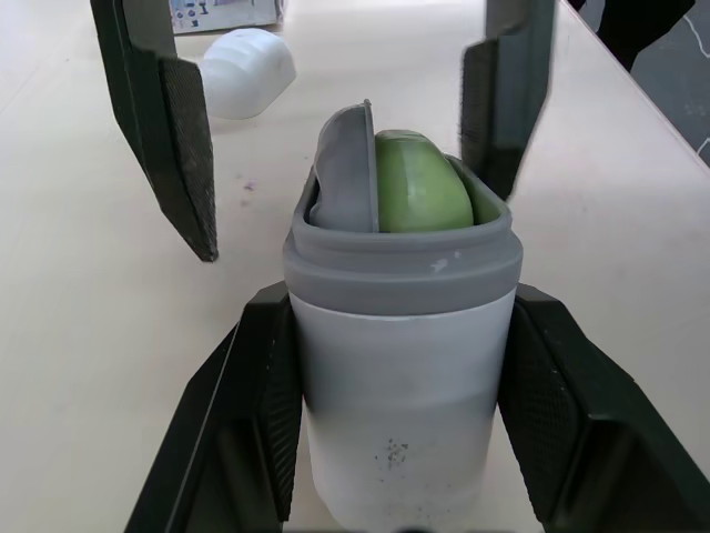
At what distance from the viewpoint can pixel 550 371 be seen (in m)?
0.064

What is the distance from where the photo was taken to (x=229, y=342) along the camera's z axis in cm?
7.1

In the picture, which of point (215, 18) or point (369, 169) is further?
point (215, 18)

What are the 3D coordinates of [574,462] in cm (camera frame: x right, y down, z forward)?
(3.1, 2.8, 6.1)

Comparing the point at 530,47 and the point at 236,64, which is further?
the point at 236,64

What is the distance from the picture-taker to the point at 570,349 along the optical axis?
0.216 feet

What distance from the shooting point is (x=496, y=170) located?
8.6cm

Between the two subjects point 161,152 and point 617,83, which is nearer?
point 161,152

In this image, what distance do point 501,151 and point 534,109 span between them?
0.010 meters

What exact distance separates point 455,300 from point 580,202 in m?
0.168

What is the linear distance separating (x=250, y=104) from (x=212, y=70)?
27 mm

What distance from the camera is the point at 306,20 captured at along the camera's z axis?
1.119 ft

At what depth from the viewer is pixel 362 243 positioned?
0.216 feet

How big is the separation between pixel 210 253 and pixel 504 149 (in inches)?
2.65

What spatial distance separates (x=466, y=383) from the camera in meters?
0.074

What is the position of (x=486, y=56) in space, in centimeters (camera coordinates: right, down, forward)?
(2.5, -4.0, 8.3)

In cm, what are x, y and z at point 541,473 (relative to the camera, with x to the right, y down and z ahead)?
(3.0, 3.4, 6.9)

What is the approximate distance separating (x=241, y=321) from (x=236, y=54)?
0.715 feet

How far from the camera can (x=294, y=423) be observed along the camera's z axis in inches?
3.11

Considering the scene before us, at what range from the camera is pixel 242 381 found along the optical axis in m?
0.063

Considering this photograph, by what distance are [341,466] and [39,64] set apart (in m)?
0.378
